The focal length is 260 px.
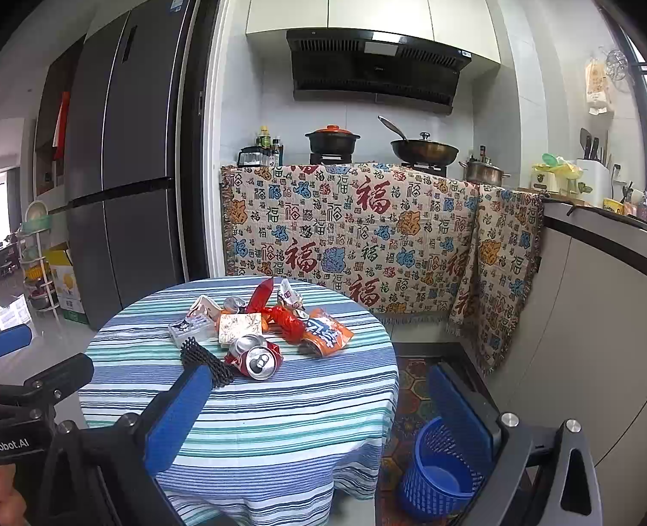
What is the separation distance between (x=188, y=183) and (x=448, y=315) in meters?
1.17

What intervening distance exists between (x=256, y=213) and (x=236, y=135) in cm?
41.7

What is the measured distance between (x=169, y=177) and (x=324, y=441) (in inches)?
40.10

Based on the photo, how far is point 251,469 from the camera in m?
0.22

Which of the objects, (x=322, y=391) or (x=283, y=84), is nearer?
(x=322, y=391)

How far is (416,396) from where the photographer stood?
2.892ft

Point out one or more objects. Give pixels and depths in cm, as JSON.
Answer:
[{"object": "grey refrigerator", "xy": [126, 195], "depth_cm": 88.4}, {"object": "patterned cloth", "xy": [349, 229], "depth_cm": 91.1}, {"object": "black range hood", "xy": [375, 70], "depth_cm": 111.0}, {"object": "wok", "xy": [425, 150], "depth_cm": 100.5}]

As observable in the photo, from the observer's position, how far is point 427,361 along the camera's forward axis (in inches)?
42.90

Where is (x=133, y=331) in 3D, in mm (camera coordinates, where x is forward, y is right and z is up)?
(458, -424, -143)

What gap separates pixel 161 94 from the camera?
750 mm

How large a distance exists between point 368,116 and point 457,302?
44.30 inches

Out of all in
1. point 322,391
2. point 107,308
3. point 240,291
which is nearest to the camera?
point 322,391

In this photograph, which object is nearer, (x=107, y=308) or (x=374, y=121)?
(x=107, y=308)

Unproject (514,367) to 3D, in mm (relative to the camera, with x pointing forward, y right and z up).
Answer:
(642, 633, -327)

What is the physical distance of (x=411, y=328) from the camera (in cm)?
104.1

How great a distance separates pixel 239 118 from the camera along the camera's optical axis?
1.02 metres

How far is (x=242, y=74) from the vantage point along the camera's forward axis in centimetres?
96.1

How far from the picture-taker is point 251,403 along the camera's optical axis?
321mm
